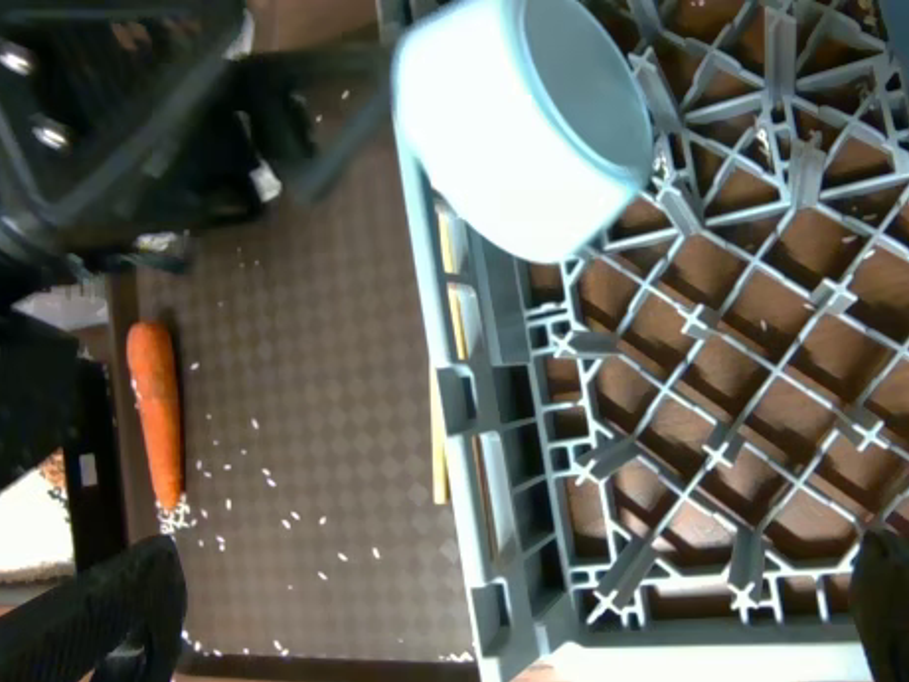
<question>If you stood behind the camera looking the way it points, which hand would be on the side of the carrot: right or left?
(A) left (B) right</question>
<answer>A</answer>
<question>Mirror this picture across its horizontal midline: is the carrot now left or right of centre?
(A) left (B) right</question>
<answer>A</answer>
